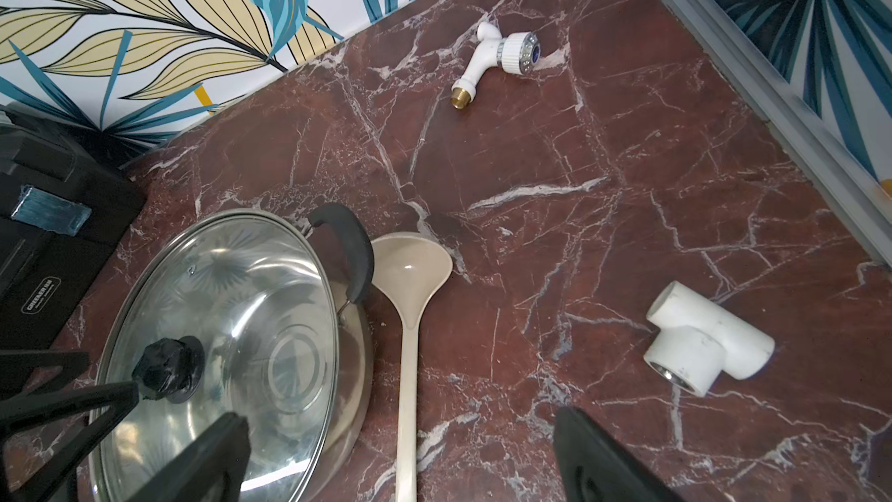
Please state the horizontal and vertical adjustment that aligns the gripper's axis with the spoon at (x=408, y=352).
0.3 in right and 6.3 in down
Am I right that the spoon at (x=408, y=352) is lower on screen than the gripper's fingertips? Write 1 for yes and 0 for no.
0
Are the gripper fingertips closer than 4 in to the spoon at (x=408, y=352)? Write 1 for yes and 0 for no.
0
